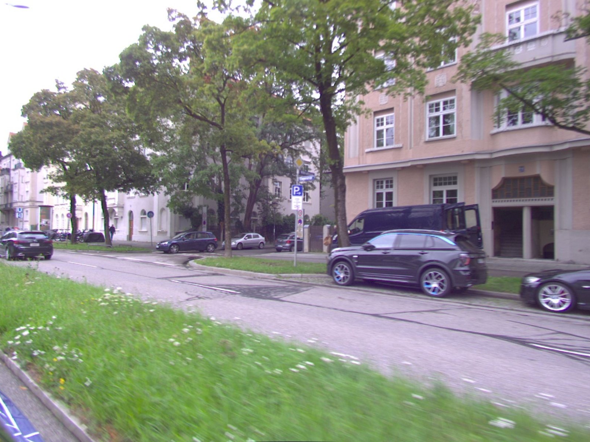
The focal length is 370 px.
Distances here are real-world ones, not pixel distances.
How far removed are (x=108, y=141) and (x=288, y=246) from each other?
14168mm

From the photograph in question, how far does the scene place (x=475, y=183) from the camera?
1766cm

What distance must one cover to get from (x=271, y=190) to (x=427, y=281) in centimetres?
3429

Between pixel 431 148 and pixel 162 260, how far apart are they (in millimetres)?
15317

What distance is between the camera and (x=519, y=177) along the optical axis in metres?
16.6

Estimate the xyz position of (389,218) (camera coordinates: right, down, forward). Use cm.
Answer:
(414, -10, 1625)

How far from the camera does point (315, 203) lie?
4983cm

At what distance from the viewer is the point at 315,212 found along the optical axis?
4976 cm

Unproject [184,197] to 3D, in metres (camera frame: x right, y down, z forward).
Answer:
(-8.65, -1.81, 28.87)

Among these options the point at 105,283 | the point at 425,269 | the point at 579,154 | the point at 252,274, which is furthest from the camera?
the point at 579,154

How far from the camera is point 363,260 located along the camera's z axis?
10.4 meters

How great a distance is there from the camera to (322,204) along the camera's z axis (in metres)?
61.7

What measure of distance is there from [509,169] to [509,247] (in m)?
4.45

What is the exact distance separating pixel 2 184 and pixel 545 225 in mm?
96384

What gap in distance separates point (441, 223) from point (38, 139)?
26.2 m

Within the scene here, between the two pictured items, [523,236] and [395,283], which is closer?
[395,283]

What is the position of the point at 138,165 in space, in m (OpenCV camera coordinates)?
(-11.15, -3.82, 26.09)

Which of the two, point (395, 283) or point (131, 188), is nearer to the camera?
point (395, 283)

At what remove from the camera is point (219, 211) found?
34.2m

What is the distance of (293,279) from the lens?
12.5 metres

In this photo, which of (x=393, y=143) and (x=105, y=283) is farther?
(x=393, y=143)

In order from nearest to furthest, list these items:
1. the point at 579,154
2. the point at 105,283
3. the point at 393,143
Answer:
the point at 105,283, the point at 579,154, the point at 393,143

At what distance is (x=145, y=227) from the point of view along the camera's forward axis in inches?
1523
